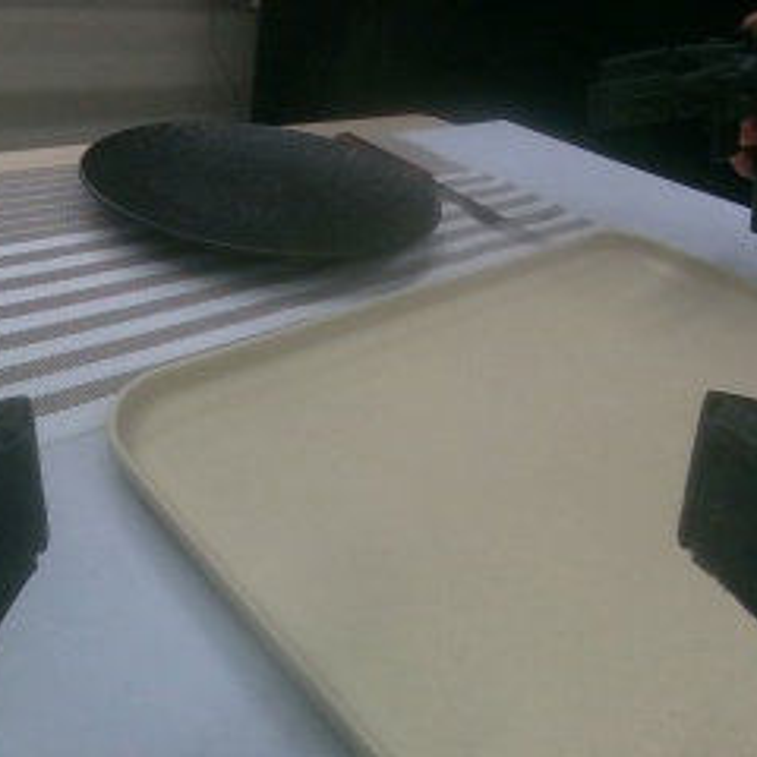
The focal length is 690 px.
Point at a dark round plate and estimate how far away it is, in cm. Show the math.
Location: (244, 187)
Edges: (79, 173), (437, 205)
Size in the image = √((437 - 79)² + (205 - 173)²) = 359 px
True size ≈ 20.5 cm
Distance = focal length × true size / size in the image = 690 × 20.5 / 359 = 39.4 cm
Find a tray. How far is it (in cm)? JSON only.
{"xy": [408, 465], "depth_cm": 24.3}
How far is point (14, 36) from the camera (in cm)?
141.2
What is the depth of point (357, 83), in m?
1.558
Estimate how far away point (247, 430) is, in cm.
24.6
